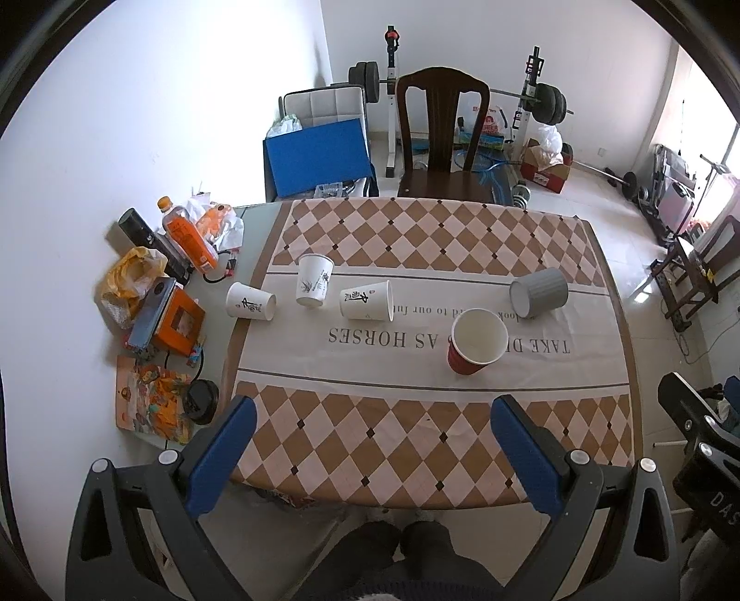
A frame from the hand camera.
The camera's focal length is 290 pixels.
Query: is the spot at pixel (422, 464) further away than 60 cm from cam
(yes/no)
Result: No
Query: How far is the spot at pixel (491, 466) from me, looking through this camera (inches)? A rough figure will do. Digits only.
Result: 16
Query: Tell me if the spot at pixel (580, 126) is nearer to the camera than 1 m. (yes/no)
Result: No
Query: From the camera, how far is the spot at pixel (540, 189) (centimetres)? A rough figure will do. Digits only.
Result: 179
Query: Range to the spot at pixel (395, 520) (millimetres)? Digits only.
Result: 863
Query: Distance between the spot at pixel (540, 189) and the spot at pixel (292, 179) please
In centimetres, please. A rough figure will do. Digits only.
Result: 184
